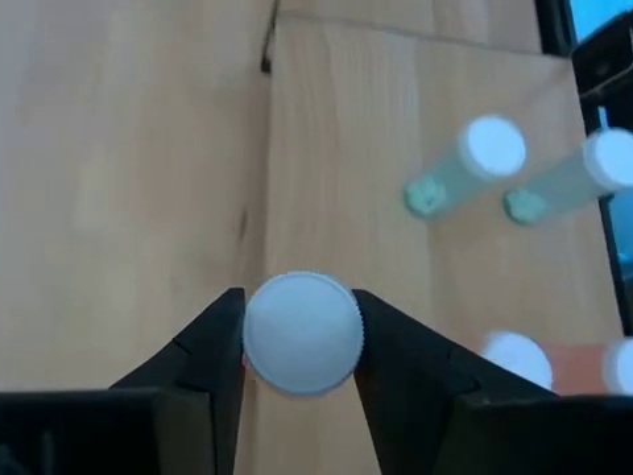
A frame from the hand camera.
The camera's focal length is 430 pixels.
Suppose a radar at the camera lens pinged once. Would the echo off the bottle at (x=485, y=156) arrive after the echo off the white cap at (x=303, y=327)?
yes
If this image were rotated 180 degrees, on which side of the bottle at (x=485, y=156) would the white cap at (x=303, y=327) be, left or right?
right
Which side of the bottle at (x=485, y=156), right or left in the image, would need padding to protect it from a sideways knock against the white cap at (x=303, y=327)?
left
If the robot collected items in top-down order as shown in the photo, which of the white cap at (x=303, y=327) or the bottle at (x=485, y=156) would be collected later?
the white cap
